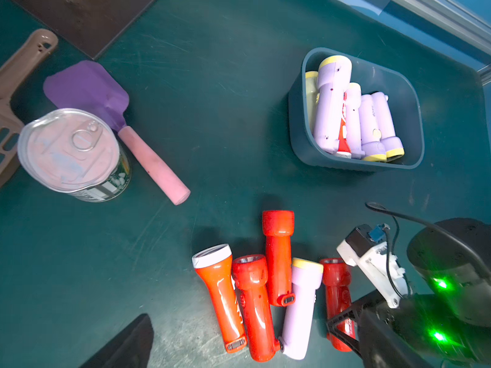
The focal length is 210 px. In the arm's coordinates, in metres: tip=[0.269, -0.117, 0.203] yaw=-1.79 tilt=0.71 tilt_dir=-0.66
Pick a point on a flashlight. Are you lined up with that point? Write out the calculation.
Flashlight: pixel (212, 261)
Going straight down, the gripper lands at: (209, 265)
Error right in the picture ≈ 0.003 m
Error up in the picture ≈ 0.004 m
Picture right, in the arm's axes = (cos(yaw), sin(yaw)) = (cos(-1.79), sin(-1.79)) = (-0.217, -0.976)
Picture up, in the arm's axes = (-sin(yaw), cos(yaw)) = (0.976, -0.217)
Move = error right × picture right + error up × picture up = 0.003 × (-0.217, -0.976) + 0.004 × (0.976, -0.217) = (0.003, -0.004) m
Goal = tip + move = (0.269, -0.117) + (0.003, -0.004) = (0.272, -0.121) m
Length of the move = √(0.003² + (-0.004)²) = 0.005 m
Lined up (within 0.02 m)? 0.005 < 0.02, so yes
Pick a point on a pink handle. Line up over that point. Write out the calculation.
Pink handle: pixel (156, 167)
Going straight down, the gripper lands at: (209, 265)
Error right in the picture ≈ -0.063 m
Error up in the picture ≈ 0.105 m
Picture right, in the arm's axes = (cos(yaw), sin(yaw)) = (cos(-1.79), sin(-1.79)) = (-0.217, -0.976)
Picture up, in the arm's axes = (-sin(yaw), cos(yaw)) = (0.976, -0.217)
Move = error right × picture right + error up × picture up = -0.063 × (-0.217, -0.976) + 0.105 × (0.976, -0.217) = (0.116, 0.039) m
Goal = tip + move = (0.269, -0.117) + (0.116, 0.039) = (0.385, -0.078) m
Length of the move = √(0.116² + 0.039²) = 0.122 m
Lined up before moving (within 0.02 m)? 0.122 ≥ 0.02, so no
